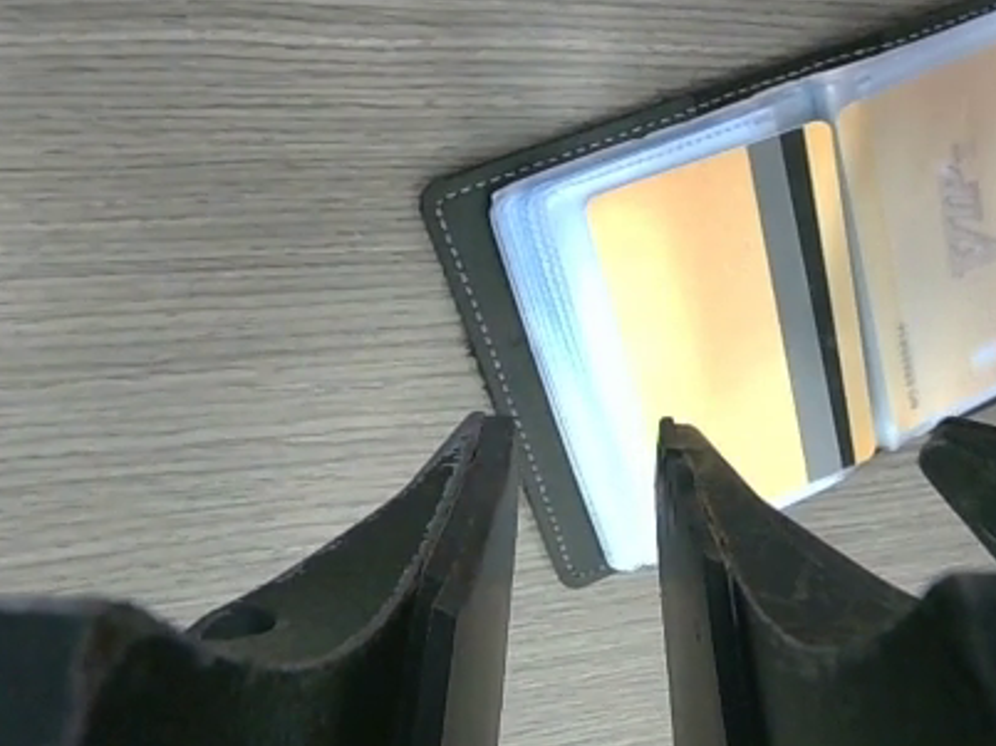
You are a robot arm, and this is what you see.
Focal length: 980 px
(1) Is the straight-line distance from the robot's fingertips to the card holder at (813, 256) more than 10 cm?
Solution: no
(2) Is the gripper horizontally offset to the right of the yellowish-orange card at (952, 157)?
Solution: no
